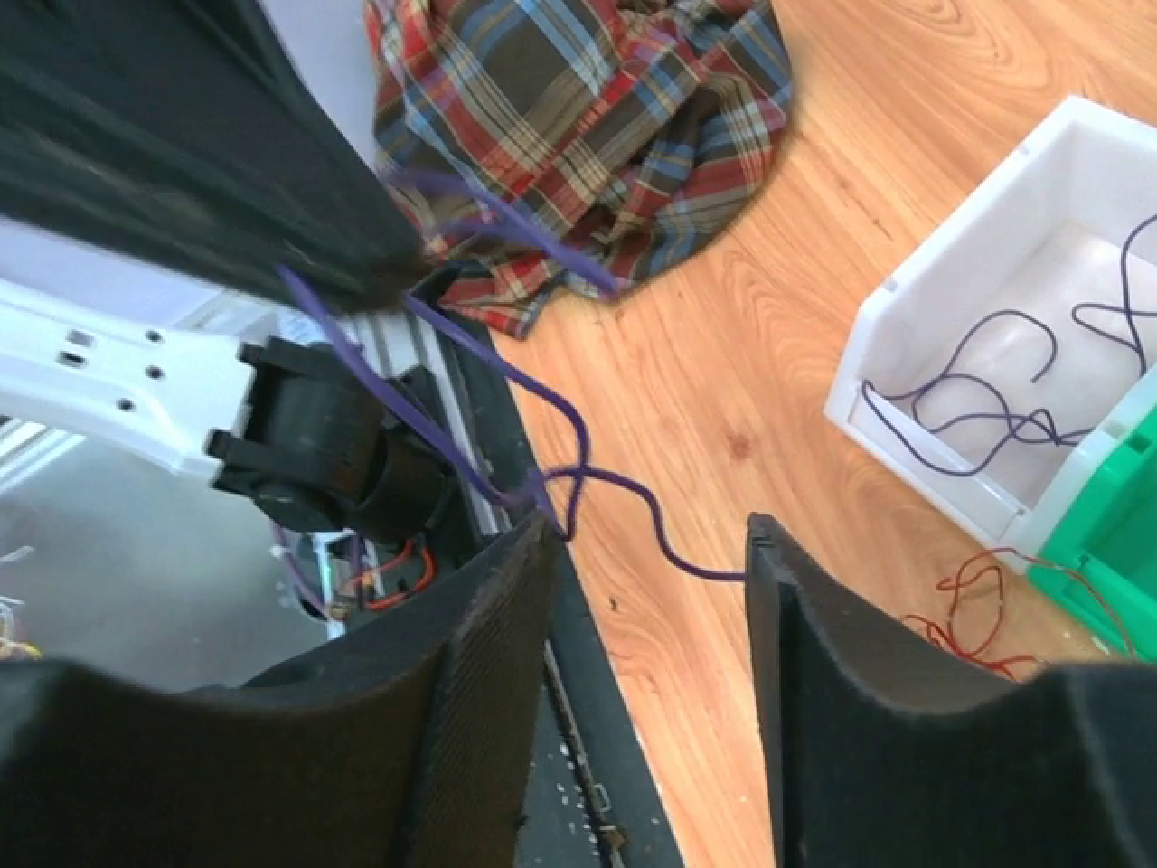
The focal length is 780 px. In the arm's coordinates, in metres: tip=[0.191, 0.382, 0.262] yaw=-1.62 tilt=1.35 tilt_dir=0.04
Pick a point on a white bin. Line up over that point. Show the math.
White bin: pixel (1024, 254)
Spot straight below the gripper: (857, 700)
Offset right in the image ≈ 0.108 m
Offset up in the image ≈ 0.205 m
Image right, in the arm's axes = (cos(yaw), sin(yaw)) = (cos(-1.62), sin(-1.62)) = (-0.049, -0.999)
Image up, in the arm's axes = (-sin(yaw), cos(yaw)) = (0.999, -0.049)
Move = offset right * image right + offset up * image up = 0.108 * (-0.049, -0.999) + 0.205 * (0.999, -0.049) = (0.200, -0.118) m
Goal = tip + move = (0.191, 0.382) + (0.200, -0.118) = (0.391, 0.264) m
Distance to move = sqrt(0.200^2 + (-0.118)^2) = 0.232 m
Lined up already (within 0.02 m)? 0.232 >= 0.02, so no
